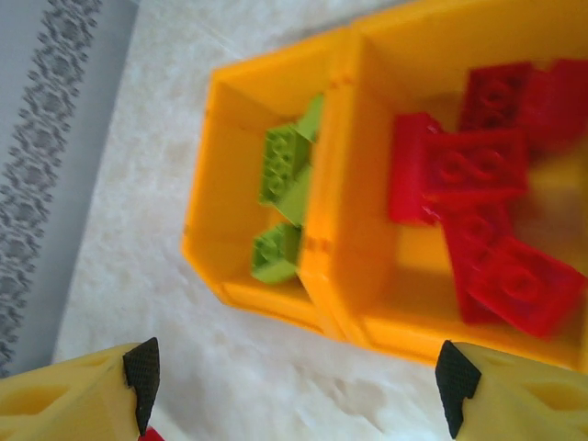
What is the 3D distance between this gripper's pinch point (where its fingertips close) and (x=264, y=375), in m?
0.223

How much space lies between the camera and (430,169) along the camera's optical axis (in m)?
0.187

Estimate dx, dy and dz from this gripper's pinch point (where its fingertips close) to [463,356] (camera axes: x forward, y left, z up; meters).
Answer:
(-0.012, -0.038, 0.006)

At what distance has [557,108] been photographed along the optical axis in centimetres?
16.3

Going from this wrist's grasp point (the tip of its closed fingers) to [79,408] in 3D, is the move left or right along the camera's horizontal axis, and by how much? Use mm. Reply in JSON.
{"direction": "left", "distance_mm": 39}

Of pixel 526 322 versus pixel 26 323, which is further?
pixel 26 323

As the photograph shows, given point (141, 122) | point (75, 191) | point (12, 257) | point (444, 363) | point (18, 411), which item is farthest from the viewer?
point (75, 191)

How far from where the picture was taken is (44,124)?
566mm

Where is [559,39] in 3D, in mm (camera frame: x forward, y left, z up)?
(167, -124, 86)

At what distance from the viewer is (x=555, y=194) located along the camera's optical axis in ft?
0.617

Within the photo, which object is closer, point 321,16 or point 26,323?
point 321,16

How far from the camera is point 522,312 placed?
5.95 inches

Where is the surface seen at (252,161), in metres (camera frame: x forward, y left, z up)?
(0.297, 0.034, 0.052)

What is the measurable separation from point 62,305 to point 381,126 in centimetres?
65.0

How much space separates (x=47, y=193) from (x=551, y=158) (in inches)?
26.30

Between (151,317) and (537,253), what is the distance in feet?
1.271

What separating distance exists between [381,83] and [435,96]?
0.051 m

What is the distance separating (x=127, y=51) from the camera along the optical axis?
63.6 cm

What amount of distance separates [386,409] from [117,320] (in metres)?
0.371

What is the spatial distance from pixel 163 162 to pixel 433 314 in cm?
36.4

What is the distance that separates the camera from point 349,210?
190 mm

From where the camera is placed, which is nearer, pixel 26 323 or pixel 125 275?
pixel 125 275

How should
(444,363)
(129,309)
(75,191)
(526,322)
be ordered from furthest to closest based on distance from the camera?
1. (75,191)
2. (129,309)
3. (526,322)
4. (444,363)

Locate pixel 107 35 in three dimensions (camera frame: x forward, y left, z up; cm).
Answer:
(60.8, 31.8, 32.1)

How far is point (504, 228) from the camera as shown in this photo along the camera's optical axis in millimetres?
182

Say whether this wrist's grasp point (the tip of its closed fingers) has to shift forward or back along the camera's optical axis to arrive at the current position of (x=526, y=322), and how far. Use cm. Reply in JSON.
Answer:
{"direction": "forward", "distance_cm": 5.6}

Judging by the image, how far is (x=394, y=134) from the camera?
0.218 metres
